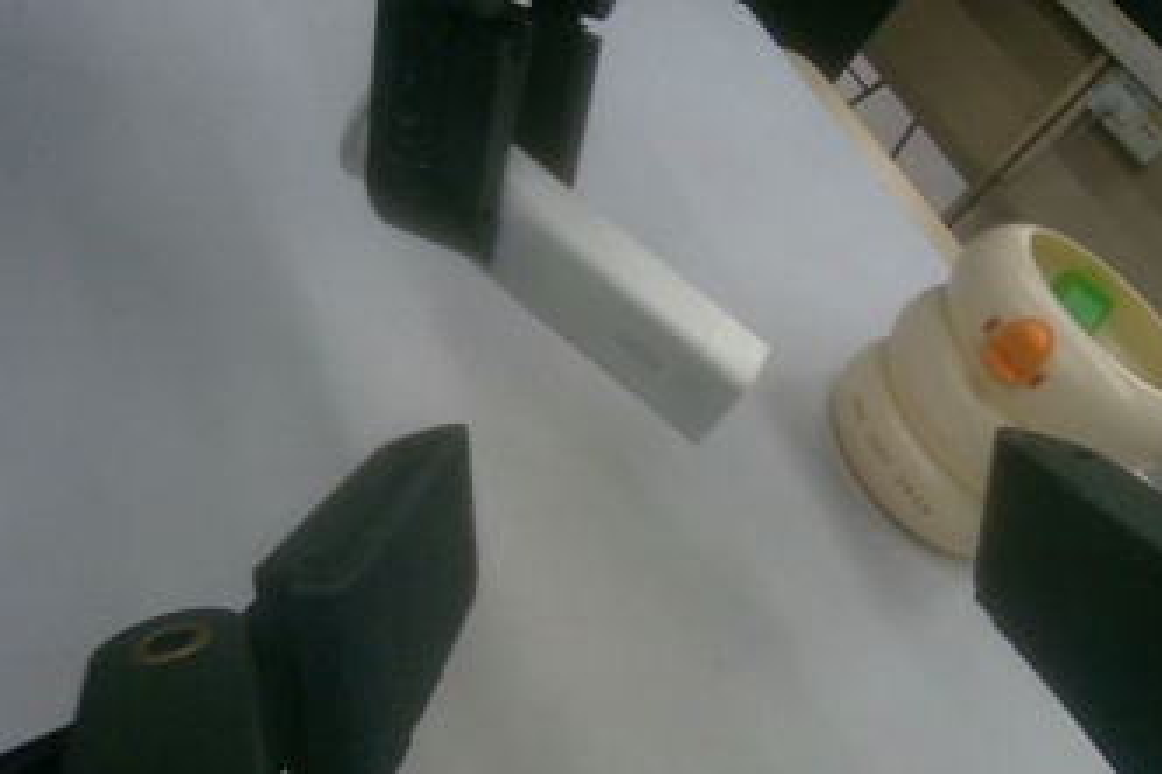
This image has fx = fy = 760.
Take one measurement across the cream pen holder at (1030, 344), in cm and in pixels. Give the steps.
Physical size: about 12.9 cm
Edges: (903, 519), (1133, 289)
Size in the image = sqrt((1133 - 903)^2 + (519 - 289)^2) = 325 px
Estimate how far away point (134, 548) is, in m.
0.163
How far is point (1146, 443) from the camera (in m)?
0.248
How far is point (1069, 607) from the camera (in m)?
0.084
